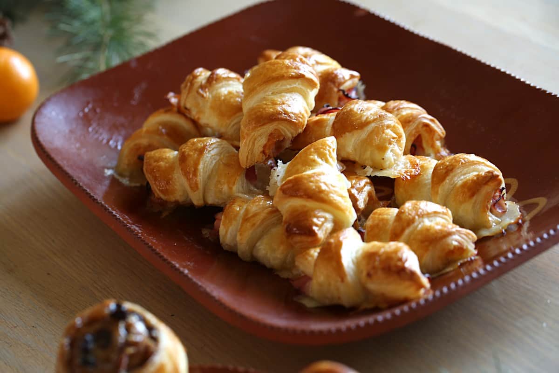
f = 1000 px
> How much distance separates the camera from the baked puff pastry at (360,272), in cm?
58.6 centimeters.
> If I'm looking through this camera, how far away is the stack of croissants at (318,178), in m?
0.622 meters.
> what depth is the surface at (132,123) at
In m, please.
0.817 meters.
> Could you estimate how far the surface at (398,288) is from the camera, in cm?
57.0 centimeters.
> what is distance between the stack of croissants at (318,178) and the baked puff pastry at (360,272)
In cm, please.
7.0 centimeters.
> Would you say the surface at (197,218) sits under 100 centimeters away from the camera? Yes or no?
Yes.
